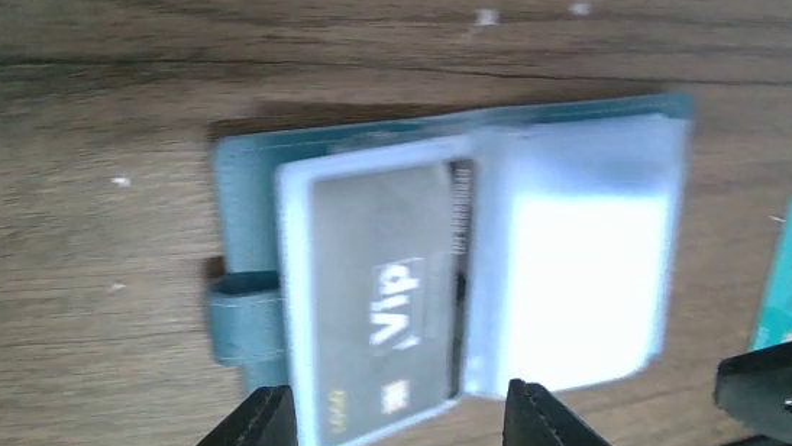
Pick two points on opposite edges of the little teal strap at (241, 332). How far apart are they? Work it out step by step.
Physical size ~ 2.0 cm
Edges: (211, 335), (283, 329)
Apparent size = sqrt((283 - 211)**2 + (335 - 329)**2) = 72 px
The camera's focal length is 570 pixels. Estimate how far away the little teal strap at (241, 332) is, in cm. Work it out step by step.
Depth = focal length * physical size / apparent size = 570 * 2.0 / 72 = 15.8 cm
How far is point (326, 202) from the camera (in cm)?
14.6
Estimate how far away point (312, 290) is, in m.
0.15
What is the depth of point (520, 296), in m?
0.19
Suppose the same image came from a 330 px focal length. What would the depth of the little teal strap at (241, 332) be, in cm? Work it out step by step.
Depth = focal length * physical size / apparent size = 330 * 2.0 / 72 = 9.2 cm
